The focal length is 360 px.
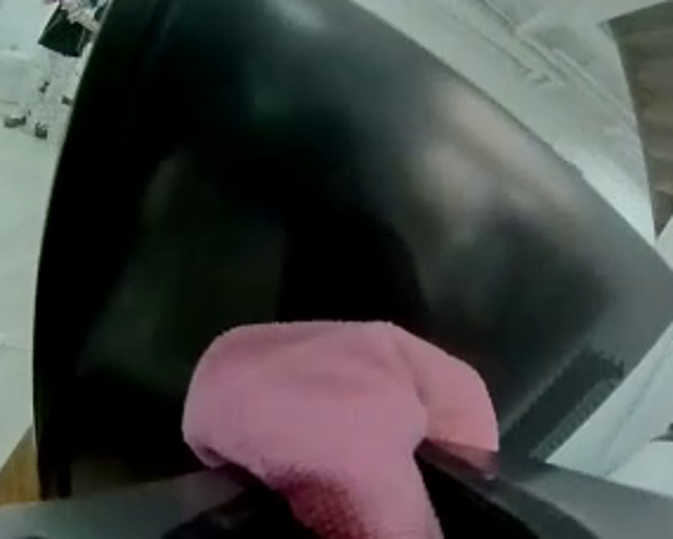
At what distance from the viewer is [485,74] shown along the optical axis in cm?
303.0

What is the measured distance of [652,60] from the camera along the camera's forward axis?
1.571m

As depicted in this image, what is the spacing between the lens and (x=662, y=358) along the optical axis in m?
0.899

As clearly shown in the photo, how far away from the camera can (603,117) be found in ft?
9.884

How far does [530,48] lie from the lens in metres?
2.552

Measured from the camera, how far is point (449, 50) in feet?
9.727

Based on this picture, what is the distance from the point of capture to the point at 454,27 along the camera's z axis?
9.400 ft

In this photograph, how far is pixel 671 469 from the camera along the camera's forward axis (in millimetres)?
691

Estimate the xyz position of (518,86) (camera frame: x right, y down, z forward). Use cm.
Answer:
(177.6, -184.9, 304.3)

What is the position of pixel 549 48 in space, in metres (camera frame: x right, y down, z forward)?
(1.713, -1.854, 2.356)

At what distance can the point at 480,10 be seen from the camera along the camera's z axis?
2.519 meters

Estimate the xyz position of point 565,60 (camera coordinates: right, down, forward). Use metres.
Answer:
(1.860, -1.763, 2.346)
